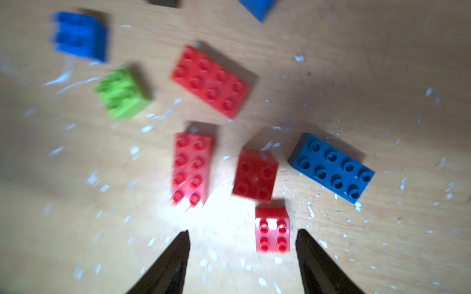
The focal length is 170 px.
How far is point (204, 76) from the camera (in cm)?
14.0
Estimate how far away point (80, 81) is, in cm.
16.8
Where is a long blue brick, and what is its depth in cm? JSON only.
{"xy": [326, 164], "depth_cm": 14.1}
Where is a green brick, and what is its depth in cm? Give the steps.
Position in the image: (120, 93)
Edges: (105, 106), (137, 84)
Size in the image = √((137 - 105)² + (106 - 84)²) = 39 px
True size ≈ 3.4 cm
Distance from the camera = focal length · true size / size in the image = 170 · 3.4 / 39 = 14.8 cm
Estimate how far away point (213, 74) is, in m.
0.139
